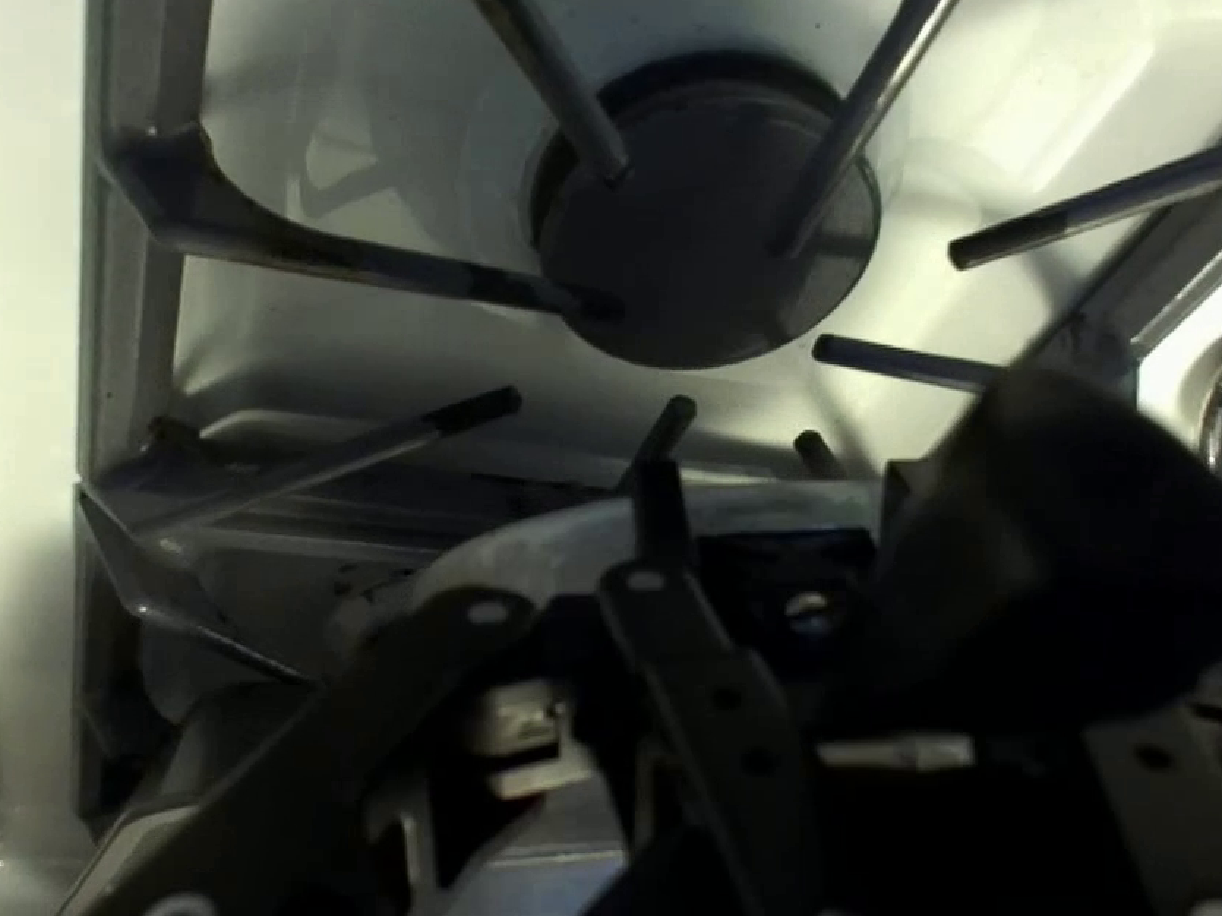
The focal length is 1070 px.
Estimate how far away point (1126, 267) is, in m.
0.279
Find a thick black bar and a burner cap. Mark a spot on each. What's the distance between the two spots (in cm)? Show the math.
Thick black bar: pixel (442, 423), depth ≈ 25.2 cm
Burner cap: pixel (656, 240), depth ≈ 23.4 cm
Offset in the image plane ≈ 6.4 cm
Depth offset = 25.2 − 23.4 = 1.8 cm
Total distance = √(offset in the image plane² + depth offset²) = √(6.4² + 1.8²) = 6.6 cm
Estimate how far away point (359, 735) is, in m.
0.097
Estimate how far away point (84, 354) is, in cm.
25.0
